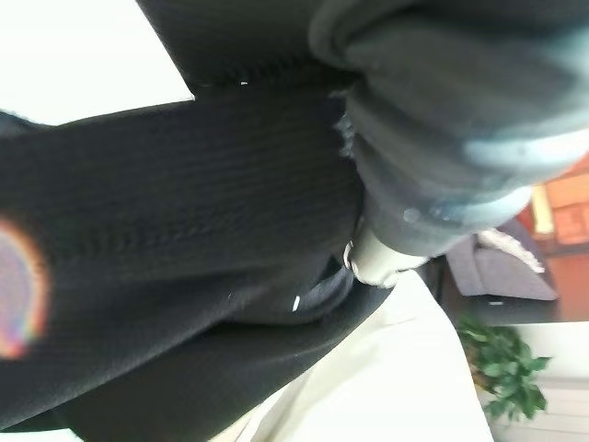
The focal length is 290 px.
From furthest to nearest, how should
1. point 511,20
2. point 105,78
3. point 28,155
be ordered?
point 105,78, point 28,155, point 511,20

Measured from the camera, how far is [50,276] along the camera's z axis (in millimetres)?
74

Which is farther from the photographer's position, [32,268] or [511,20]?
[32,268]

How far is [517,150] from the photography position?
0.048 meters

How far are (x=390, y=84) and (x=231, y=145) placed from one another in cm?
3.6

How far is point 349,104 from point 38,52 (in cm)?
15.6

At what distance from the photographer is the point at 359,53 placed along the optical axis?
51mm

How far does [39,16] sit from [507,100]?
0.609 ft

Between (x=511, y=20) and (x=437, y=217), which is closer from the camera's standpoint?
(x=511, y=20)

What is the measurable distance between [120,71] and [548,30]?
0.516 feet

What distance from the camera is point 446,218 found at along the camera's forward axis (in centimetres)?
6.1

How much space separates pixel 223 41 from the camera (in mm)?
56

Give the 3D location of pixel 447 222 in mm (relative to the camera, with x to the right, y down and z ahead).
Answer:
(31, -3, 62)

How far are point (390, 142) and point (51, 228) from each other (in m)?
0.079

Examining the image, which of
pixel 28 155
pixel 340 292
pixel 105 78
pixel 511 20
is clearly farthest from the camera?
pixel 105 78

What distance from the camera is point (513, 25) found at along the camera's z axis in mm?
36

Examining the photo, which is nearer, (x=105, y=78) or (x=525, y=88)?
(x=525, y=88)

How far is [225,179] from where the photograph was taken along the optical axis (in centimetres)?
6.9

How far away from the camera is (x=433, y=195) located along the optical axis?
5.8 cm

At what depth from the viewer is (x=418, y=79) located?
47mm

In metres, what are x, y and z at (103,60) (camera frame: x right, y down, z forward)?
(-0.090, -0.081, 0.131)

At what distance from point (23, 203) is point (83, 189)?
0.043ft

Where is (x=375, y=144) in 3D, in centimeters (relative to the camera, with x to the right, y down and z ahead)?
(1.6, -2.0, 6.1)
